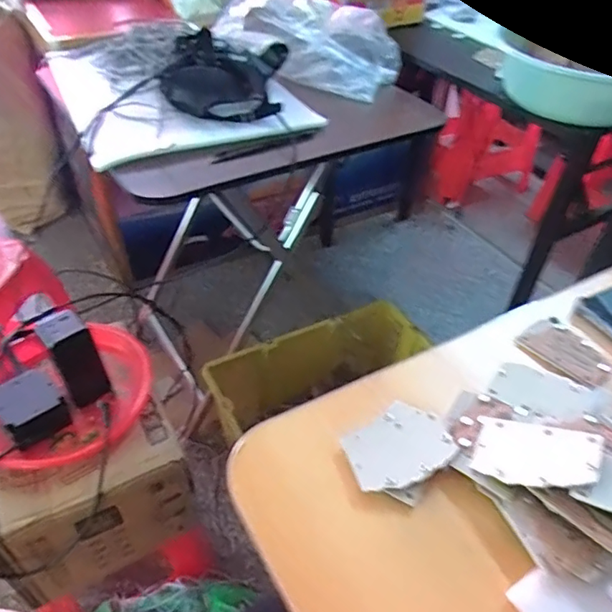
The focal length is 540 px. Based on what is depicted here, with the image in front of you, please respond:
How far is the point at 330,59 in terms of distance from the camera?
103.4 centimetres

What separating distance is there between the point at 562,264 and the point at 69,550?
0.981 m

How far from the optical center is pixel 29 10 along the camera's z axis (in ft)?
4.462

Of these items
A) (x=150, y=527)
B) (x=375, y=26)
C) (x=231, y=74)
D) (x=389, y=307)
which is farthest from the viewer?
(x=389, y=307)

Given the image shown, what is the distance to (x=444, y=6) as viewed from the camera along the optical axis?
1253mm

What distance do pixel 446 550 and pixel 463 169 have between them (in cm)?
170.8

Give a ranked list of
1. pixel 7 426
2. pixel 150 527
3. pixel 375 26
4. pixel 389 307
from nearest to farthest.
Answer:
1. pixel 7 426
2. pixel 150 527
3. pixel 375 26
4. pixel 389 307

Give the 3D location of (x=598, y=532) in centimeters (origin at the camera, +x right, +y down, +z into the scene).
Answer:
(19.7, 15.2, 36.3)

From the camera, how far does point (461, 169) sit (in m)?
1.899

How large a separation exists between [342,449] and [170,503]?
41.2 cm

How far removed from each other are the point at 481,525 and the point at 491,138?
1883 mm

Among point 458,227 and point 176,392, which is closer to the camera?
point 176,392

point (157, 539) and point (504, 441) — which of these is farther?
point (157, 539)

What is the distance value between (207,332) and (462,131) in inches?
43.39

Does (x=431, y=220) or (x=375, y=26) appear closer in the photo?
(x=375, y=26)

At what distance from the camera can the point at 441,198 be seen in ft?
6.514

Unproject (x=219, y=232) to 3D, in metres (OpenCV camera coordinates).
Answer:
(-0.254, -0.216, 1.589)

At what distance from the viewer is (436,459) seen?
42.3cm

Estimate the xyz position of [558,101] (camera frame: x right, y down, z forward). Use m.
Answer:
(0.408, -0.331, 0.873)

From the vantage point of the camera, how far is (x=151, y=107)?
906mm

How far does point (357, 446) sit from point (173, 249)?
1036mm

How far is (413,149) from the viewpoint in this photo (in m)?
1.796

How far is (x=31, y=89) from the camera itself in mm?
1541
